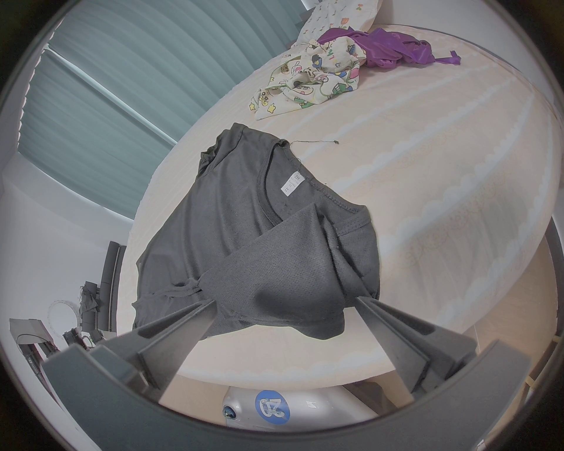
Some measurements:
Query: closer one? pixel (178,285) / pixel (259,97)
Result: Pixel (178,285).
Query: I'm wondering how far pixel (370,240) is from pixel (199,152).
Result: About 0.587m.
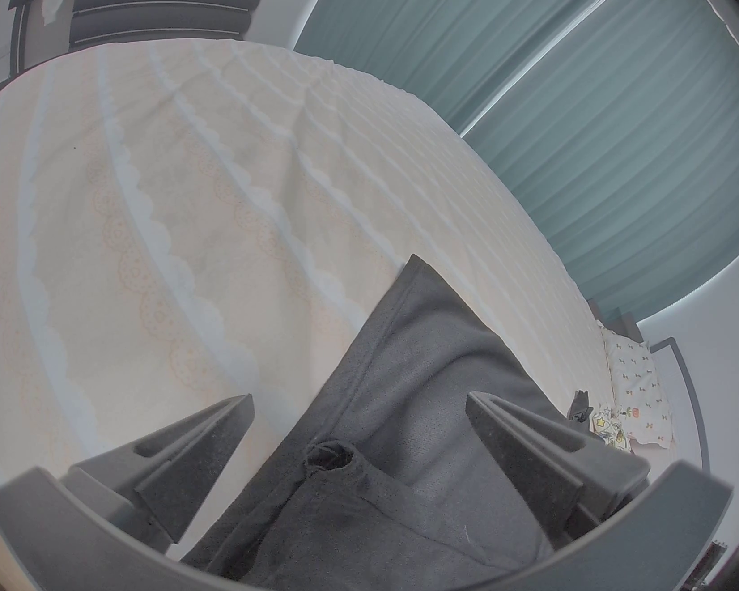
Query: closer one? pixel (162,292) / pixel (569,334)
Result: Pixel (162,292).
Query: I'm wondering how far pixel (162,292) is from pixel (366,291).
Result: About 0.129m.
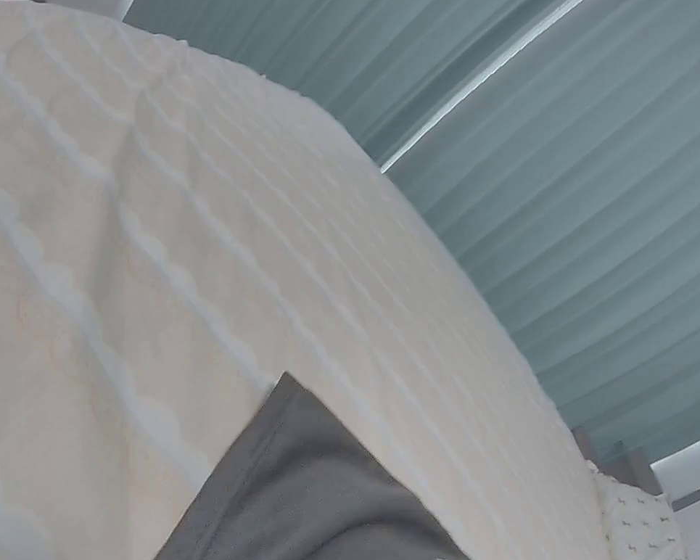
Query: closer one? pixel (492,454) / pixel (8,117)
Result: Pixel (8,117).
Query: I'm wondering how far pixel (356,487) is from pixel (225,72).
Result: About 0.738m.
